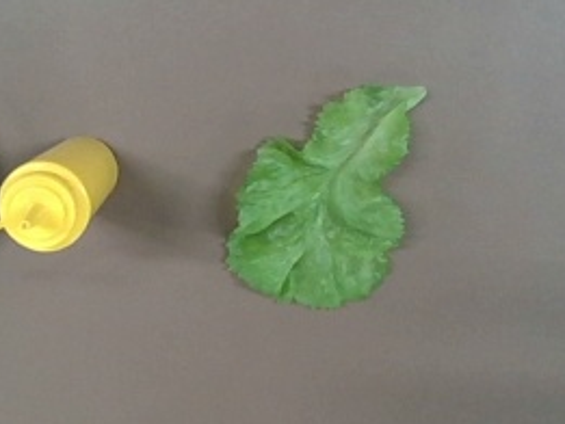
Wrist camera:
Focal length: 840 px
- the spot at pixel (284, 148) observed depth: 22.1 inches.
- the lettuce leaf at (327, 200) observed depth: 22.1 inches.
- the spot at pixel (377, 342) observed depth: 23.6 inches.
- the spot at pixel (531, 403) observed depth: 24.2 inches.
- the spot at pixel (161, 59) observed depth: 21.8 inches.
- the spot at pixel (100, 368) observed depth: 23.2 inches.
